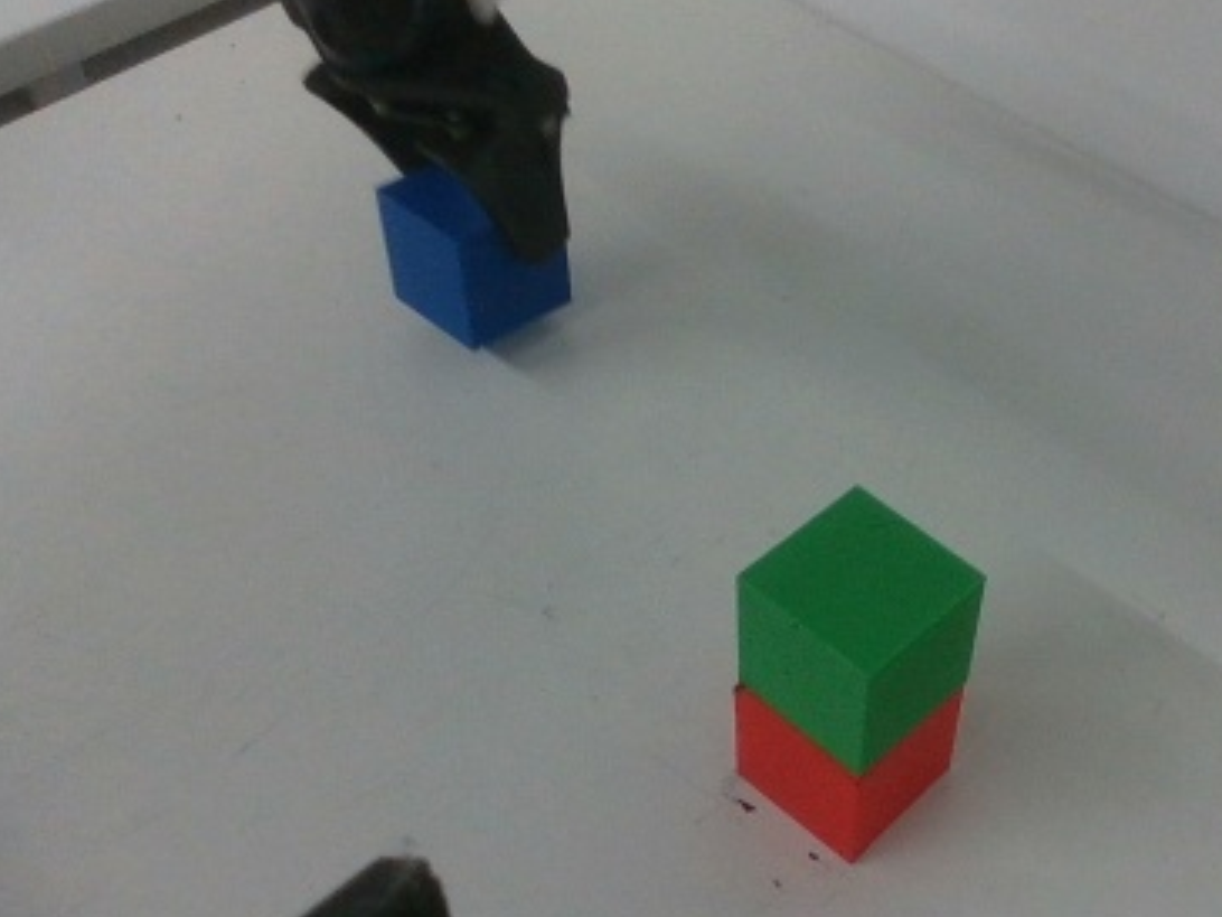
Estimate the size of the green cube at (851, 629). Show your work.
Physical size ~ 6.8 cm
Endpoints: (784, 713), (928, 535)
Size in the image = sqrt((928 - 784)**2 + (713 - 535)**2) = 229 px
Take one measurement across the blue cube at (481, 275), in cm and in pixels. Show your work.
Physical size ~ 7.4 cm
Endpoints: (380, 207), (538, 314)
Size in the image = sqrt((538 - 380)**2 + (314 - 207)**2) = 191 px
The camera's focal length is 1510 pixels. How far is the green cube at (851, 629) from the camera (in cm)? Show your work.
Depth = focal length * physical size / size in the image = 1510 * 6.8 / 229 = 44.8 cm
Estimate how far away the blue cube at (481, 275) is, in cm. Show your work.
Depth = focal length * physical size / size in the image = 1510 * 7.4 / 191 = 58.5 cm
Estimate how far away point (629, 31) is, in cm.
79.1
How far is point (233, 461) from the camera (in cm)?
57.9
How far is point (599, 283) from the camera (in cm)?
66.2
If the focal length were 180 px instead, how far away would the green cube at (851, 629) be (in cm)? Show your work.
Depth = focal length * physical size / size in the image = 180 * 6.8 / 229 = 5.3 cm
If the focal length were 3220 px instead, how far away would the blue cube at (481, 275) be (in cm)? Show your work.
Depth = focal length * physical size / size in the image = 3220 * 7.4 / 191 = 124.8 cm
